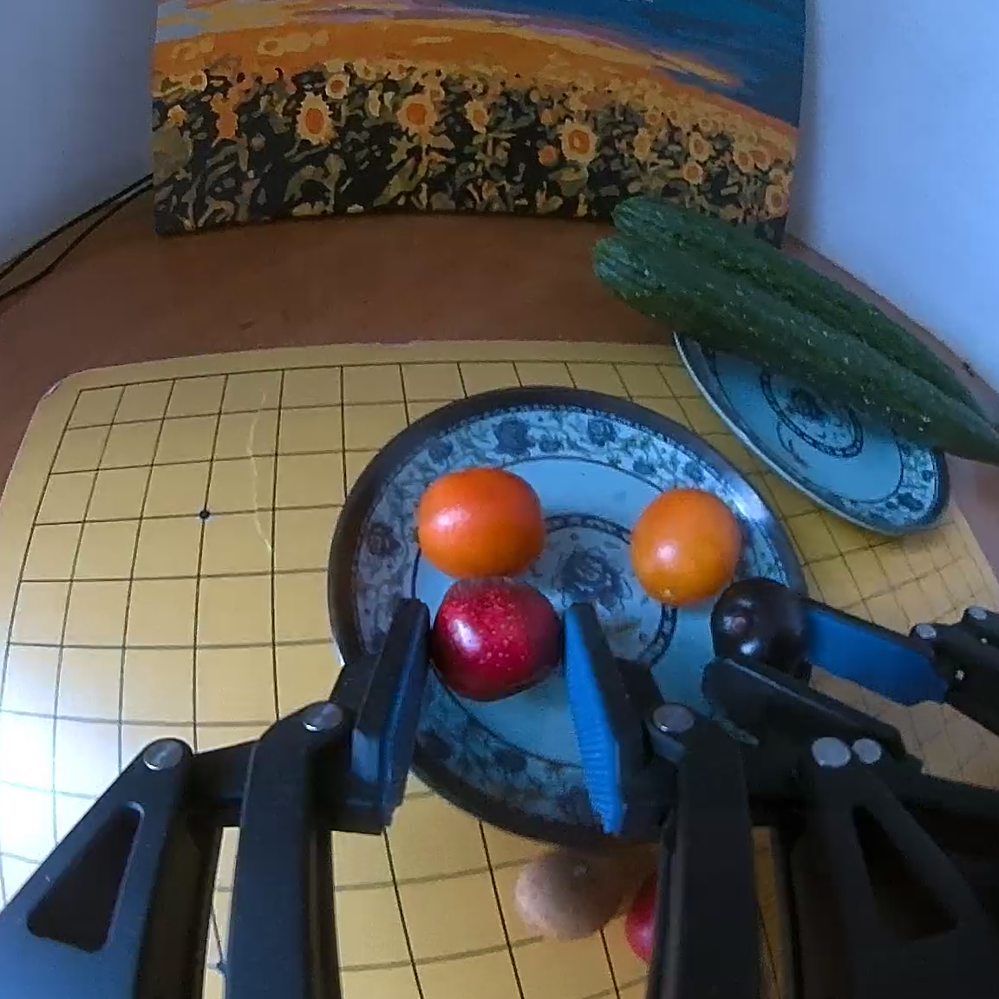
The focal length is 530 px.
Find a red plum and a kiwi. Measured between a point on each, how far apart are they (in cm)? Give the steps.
Red plum: pixel (496, 638), depth ≈ 10.7 cm
Kiwi: pixel (565, 894), depth ≈ 8.8 cm
Gap in the image plane ≈ 5.9 cm
Depth gap = 10.7 − 8.8 = 1.9 cm
Straight-line distance = √(gap in the image plane² + depth gap²) = √(5.9² + 1.9²) = 6.2 cm
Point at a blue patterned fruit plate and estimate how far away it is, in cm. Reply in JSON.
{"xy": [513, 426], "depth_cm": 18.6}
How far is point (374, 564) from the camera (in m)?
0.145
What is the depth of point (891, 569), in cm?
18.7
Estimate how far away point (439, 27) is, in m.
0.240
